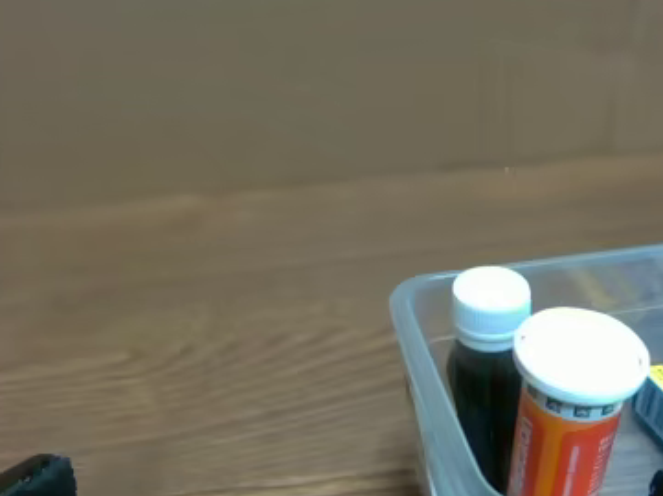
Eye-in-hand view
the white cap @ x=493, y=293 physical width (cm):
2.8
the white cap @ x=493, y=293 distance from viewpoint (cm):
22.1
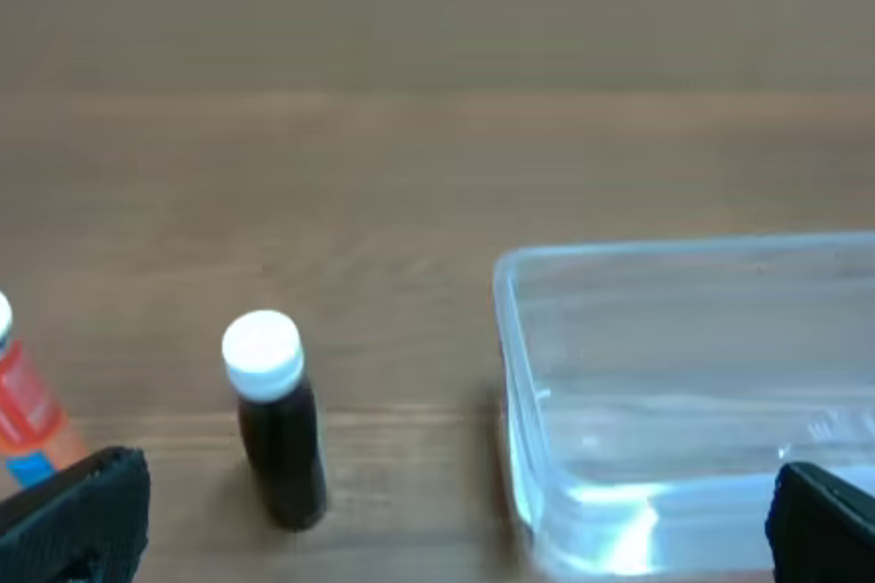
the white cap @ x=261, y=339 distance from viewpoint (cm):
26.1
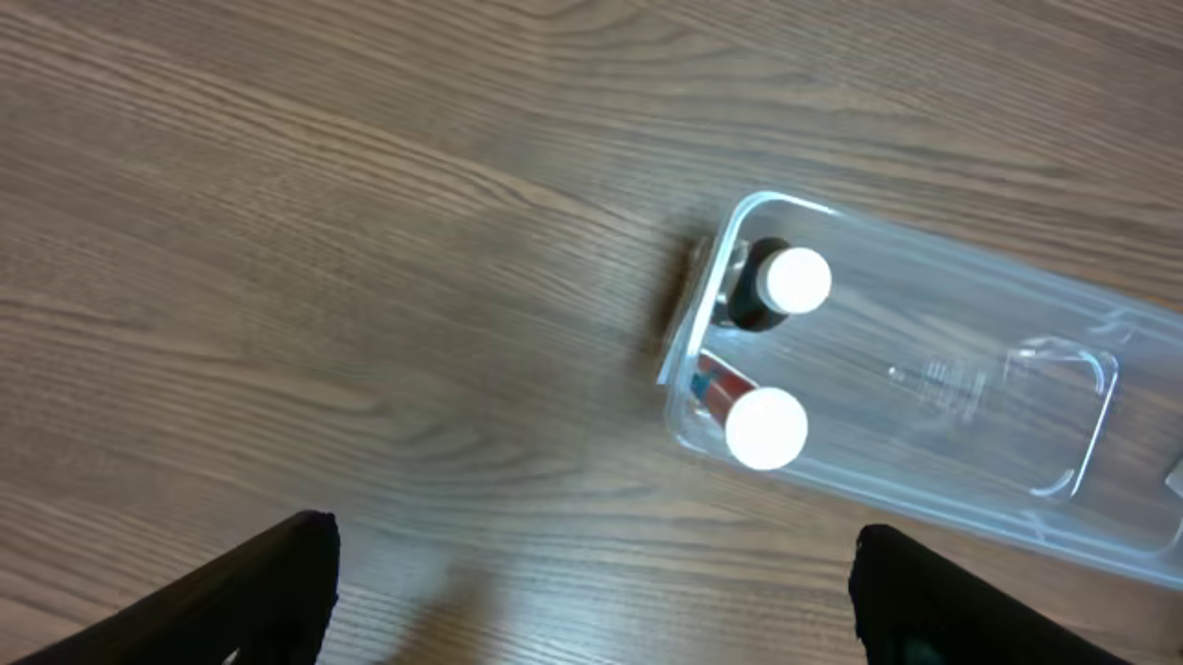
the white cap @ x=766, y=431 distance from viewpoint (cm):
24.8
